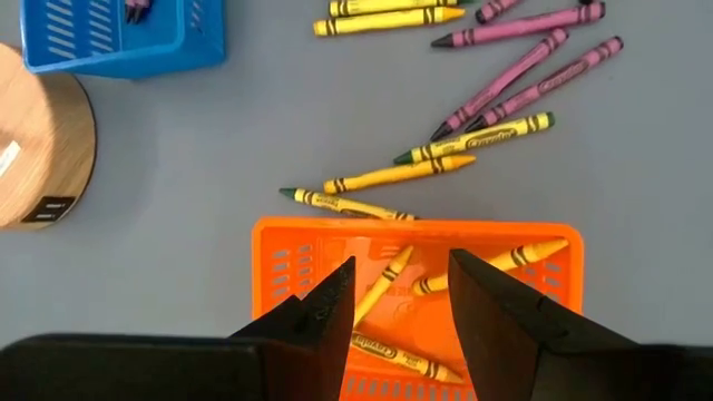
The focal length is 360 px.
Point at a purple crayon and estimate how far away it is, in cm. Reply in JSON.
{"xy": [540, 51], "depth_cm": 19.8}
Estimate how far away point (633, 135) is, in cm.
19.4
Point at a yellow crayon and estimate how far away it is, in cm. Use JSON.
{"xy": [407, 172], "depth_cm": 21.6}
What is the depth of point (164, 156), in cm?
26.2
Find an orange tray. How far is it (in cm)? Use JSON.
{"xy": [303, 246], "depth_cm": 21.9}
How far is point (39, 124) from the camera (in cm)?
24.5
